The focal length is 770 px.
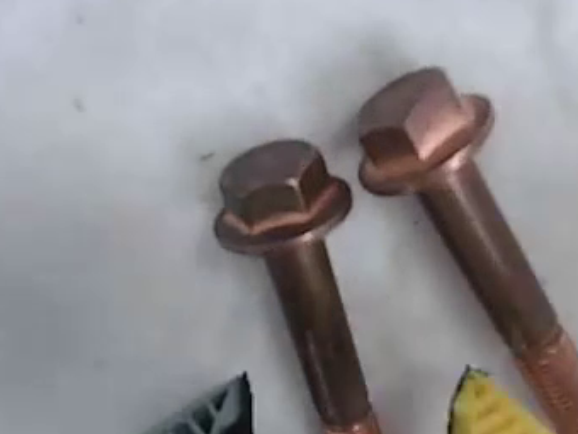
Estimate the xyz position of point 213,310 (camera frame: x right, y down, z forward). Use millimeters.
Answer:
(-13, 16, 129)

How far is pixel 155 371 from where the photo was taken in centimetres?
13.4

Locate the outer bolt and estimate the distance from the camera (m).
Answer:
[483, 251], 0.115 m

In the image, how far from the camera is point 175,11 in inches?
4.34

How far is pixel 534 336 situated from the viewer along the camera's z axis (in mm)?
121

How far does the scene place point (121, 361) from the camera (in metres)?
0.134

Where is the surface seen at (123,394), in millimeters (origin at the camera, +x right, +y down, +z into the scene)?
(-30, 32, 136)

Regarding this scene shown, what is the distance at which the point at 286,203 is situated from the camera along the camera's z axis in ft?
0.351

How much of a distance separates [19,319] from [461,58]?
0.084 meters

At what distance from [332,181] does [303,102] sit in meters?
0.012

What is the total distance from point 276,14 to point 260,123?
16 millimetres

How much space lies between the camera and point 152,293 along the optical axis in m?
0.128

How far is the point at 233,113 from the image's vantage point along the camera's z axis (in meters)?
0.115

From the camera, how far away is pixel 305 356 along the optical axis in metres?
0.120

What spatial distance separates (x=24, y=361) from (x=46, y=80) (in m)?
0.051
